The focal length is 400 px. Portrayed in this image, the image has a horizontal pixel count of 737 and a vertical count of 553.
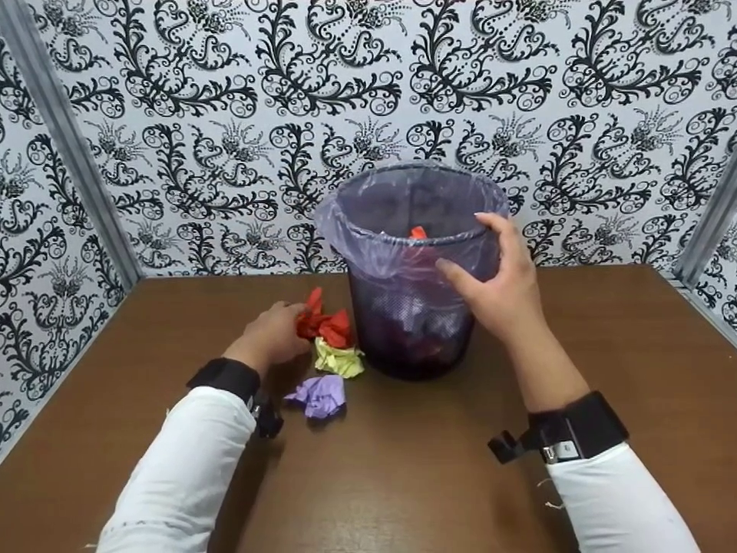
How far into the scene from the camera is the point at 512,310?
1.408 feet

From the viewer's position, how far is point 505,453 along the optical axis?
413 mm

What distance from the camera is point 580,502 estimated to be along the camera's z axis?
38.1 cm

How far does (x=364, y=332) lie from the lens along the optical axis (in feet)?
2.100

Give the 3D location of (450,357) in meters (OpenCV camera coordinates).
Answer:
(0.128, 0.127, 0.628)

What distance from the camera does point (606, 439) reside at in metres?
0.390

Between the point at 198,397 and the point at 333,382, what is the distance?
7.82 inches

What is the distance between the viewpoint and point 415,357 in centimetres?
60.9

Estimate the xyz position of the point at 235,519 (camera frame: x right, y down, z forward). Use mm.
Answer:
(-156, 284, 471)

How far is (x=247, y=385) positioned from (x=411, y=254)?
9.82 inches

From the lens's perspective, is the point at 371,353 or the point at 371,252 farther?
the point at 371,353

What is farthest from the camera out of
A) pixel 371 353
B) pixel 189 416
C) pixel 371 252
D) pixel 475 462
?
pixel 371 353

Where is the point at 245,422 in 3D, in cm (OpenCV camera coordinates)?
(-13.9, 16.3, 45.0)

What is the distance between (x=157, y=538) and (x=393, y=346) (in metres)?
0.368

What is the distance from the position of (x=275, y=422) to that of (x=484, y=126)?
564 millimetres

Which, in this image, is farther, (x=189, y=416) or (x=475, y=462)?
(x=475, y=462)

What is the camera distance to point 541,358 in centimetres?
41.2

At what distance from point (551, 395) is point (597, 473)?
2.99 inches

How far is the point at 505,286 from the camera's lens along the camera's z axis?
43.5 cm

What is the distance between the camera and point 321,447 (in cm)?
54.0

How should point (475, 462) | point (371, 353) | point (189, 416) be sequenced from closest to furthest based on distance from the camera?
point (189, 416) → point (475, 462) → point (371, 353)

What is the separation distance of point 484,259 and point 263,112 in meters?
0.451
